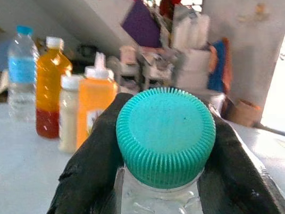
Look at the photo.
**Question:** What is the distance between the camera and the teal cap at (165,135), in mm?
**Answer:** 65 mm

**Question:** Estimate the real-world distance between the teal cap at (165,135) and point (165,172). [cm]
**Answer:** 1.0 cm

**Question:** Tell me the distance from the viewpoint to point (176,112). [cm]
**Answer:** 7.0 cm

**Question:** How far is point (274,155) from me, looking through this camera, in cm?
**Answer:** 48.6 cm

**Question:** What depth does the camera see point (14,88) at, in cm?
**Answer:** 47.5 cm

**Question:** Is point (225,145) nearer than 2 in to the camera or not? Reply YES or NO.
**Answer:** NO

